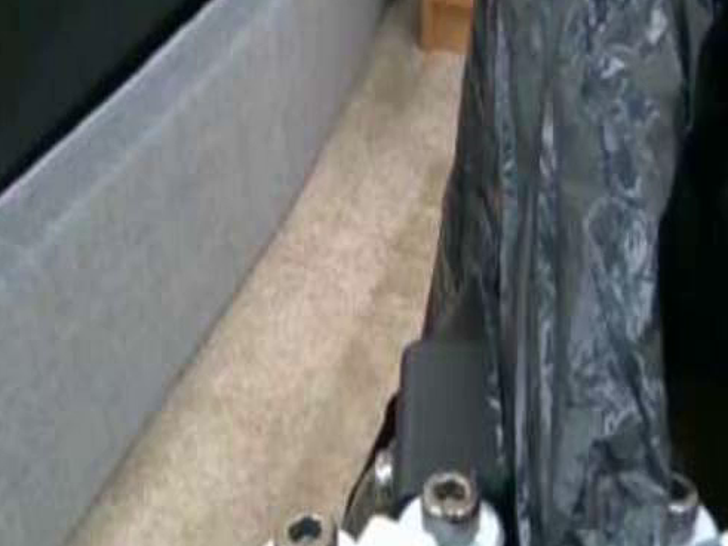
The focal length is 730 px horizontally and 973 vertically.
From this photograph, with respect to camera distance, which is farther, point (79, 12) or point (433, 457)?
point (79, 12)

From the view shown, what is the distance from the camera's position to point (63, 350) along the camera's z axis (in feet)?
1.603

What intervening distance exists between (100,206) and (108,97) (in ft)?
0.269

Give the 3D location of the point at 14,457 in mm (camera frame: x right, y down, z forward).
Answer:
(-214, 86, 465)

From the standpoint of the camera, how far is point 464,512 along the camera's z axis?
9.3 cm

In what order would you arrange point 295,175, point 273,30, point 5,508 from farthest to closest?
point 295,175
point 273,30
point 5,508

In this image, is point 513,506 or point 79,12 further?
point 79,12

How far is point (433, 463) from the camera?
101mm

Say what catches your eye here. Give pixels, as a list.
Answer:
- bin (624, 238)

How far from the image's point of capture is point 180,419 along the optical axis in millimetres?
603

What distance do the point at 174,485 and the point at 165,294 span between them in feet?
0.365

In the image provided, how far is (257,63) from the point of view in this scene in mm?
645

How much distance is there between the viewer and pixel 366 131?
0.866m

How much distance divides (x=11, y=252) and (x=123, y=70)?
0.157m

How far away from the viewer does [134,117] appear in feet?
1.758

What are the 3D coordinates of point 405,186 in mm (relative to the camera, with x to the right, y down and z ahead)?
(48, -71, 796)

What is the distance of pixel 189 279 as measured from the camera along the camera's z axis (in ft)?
1.999

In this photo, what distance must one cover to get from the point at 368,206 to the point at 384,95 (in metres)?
0.185
